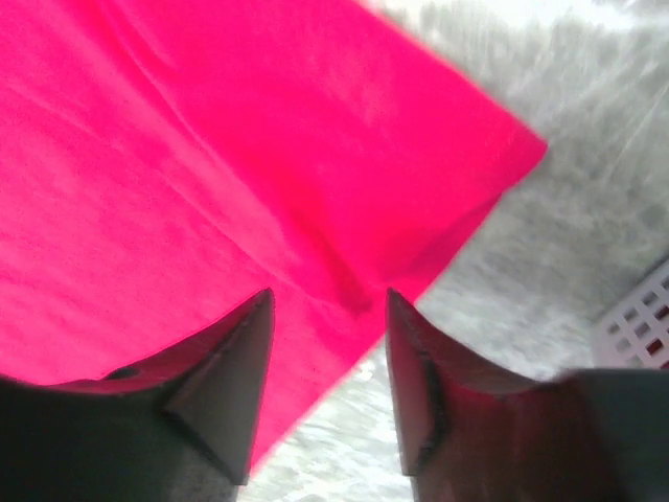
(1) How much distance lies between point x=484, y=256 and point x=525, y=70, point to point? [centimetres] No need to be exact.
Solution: approximately 8 centimeters
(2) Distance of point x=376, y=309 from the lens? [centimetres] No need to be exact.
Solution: approximately 22 centimeters
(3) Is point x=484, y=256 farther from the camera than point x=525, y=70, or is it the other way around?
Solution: point x=484, y=256
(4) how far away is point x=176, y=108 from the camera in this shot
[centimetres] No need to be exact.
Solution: approximately 17 centimeters
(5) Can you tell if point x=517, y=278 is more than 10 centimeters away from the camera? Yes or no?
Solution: yes
